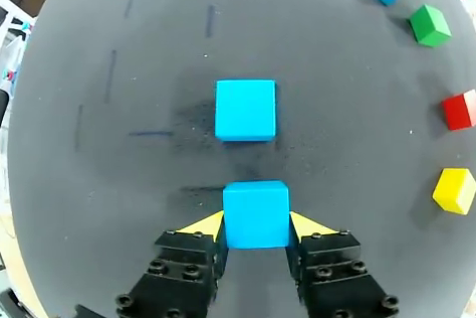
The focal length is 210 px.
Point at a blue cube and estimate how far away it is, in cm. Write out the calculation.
Pixel: (245, 102)
Edge pixels: (216, 110), (274, 110)
Size in pixels = 274 − 216 = 58 px
Actual size ≈ 3.0 cm
Distance = focal length × actual size / size in pixels = 210 × 3.0 / 58 = 10.9 cm
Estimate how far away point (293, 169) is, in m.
0.132
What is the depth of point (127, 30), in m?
0.142
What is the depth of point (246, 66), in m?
0.139
